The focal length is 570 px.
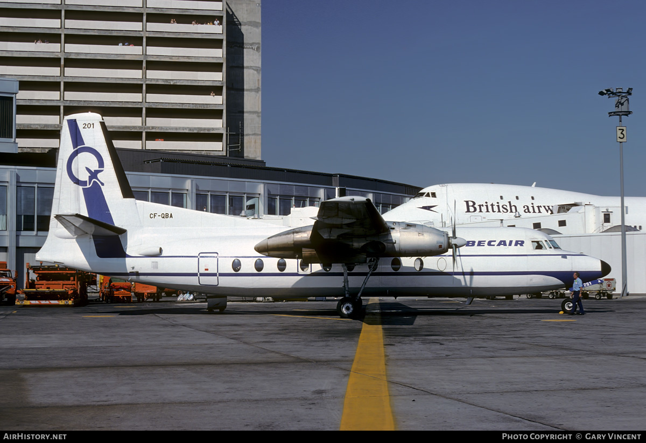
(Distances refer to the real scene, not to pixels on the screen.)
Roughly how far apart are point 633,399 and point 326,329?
11.1 m

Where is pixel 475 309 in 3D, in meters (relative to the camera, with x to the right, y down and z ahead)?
(7.14, 4.13, 26.72)

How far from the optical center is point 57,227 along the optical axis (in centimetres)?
2248

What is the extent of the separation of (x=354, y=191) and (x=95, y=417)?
60.1 metres

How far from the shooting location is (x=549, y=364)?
434 inches

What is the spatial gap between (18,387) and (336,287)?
14.8 m

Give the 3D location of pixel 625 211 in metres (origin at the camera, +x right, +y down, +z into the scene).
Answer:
(22.36, -0.72, 42.25)

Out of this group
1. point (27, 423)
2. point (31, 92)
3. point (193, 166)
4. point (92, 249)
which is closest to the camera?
point (27, 423)

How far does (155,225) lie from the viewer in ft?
76.7

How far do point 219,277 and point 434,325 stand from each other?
28.4 ft

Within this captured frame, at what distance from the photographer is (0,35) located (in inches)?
3083

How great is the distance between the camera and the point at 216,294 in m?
23.5

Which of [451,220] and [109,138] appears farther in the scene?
[451,220]

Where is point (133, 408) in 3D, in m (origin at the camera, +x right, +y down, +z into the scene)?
(-2.48, 2.46, 7.49)

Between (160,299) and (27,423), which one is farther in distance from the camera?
(160,299)

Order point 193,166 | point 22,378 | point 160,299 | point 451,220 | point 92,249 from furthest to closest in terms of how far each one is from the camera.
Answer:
point 193,166 → point 160,299 → point 451,220 → point 92,249 → point 22,378

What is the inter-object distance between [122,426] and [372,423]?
2920mm

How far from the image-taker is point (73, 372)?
10.3 metres

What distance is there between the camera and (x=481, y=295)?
23156 millimetres

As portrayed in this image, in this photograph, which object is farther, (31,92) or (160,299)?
(31,92)

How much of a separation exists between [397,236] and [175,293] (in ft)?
95.8

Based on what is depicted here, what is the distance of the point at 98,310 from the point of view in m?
27.2

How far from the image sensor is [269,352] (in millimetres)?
12820
